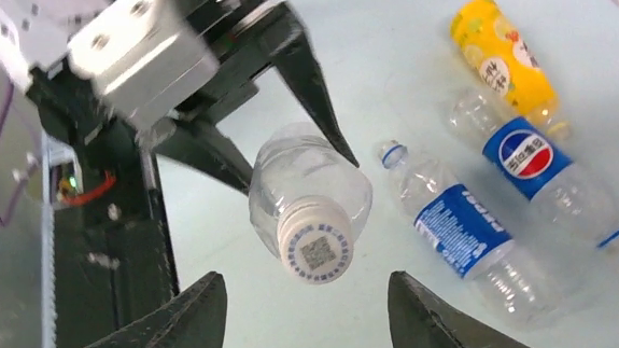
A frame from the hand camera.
Input: After spinning the image half a turn, is the blue-capped Pepsi bottle located at column 571, row 199 on the right-hand side?
Output: no
Input: Suppose someone exchanges the positions of the white cap located at column 314, row 234 and the blue-capped Pepsi bottle located at column 571, row 199; where would the blue-capped Pepsi bottle located at column 571, row 199 sit relative to the white cap located at column 314, row 234 in the photo, right or left?
Output: left
Input: If you scanned the image starting at its left edge, which would you reach last, the white cap located at column 314, row 234 or the yellow-orange bottle located at column 486, row 35?
Output: the yellow-orange bottle
Input: If the white cap located at column 314, row 234 and the blue-capped Pepsi bottle located at column 571, row 199 were each laid flat in a case, which would need the longer case, the white cap located at column 314, row 234 or the blue-capped Pepsi bottle located at column 571, row 199?
Output: the blue-capped Pepsi bottle
Input: In pixel coordinates where y counts downward from the top row, which of the blue-capped Pepsi bottle located at column 571, row 199 or the yellow-orange bottle located at column 486, row 35 has the smaller y value?
Output: the yellow-orange bottle
Input: Suppose you list the objects from nearest to farthest relative to the camera. Is the white cap located at column 314, row 234 listed earlier than the blue-capped Pepsi bottle located at column 571, row 199?
Output: yes
